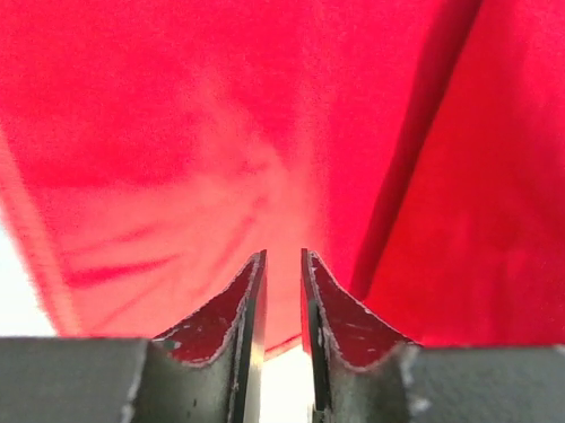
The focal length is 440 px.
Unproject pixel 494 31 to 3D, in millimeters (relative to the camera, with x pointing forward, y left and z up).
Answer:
(211, -103, 88)

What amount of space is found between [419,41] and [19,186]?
185mm

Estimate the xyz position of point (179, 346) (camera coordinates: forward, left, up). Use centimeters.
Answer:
(7.4, 1.7, -2.3)

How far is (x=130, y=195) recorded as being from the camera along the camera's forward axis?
172mm

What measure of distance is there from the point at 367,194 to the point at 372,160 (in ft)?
0.07

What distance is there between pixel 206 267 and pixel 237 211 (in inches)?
1.20

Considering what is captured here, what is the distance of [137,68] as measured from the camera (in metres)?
0.15

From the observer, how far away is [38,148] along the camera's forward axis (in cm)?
14.8

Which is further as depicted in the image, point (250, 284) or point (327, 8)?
point (327, 8)

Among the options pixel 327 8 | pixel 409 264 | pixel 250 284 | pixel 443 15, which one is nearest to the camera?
pixel 250 284

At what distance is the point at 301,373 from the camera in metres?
0.28

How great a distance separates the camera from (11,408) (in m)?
0.03

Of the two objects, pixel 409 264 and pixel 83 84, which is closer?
pixel 83 84

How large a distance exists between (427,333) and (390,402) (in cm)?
23.9

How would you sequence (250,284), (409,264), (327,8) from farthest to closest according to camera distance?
(409,264)
(327,8)
(250,284)

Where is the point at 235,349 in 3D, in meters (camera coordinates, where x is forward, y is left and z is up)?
(0.075, 0.008, -0.023)

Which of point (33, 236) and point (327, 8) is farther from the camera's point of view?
point (327, 8)

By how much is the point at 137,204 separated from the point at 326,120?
9.3cm

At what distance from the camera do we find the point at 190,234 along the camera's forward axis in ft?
0.64

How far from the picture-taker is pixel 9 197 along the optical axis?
0.15 m

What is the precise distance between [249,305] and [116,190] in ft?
0.31

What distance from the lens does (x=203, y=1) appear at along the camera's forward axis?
15.6cm

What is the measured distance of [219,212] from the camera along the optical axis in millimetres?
198
